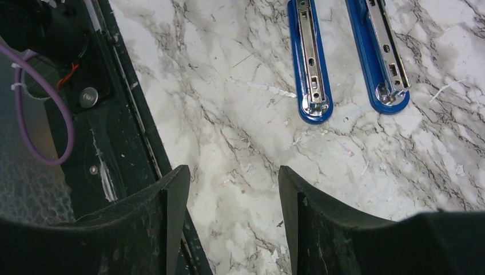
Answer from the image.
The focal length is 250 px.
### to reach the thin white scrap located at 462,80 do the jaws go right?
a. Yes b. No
a

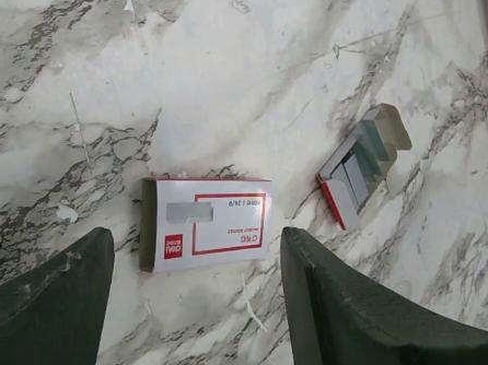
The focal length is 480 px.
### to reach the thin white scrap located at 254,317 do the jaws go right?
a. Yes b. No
a

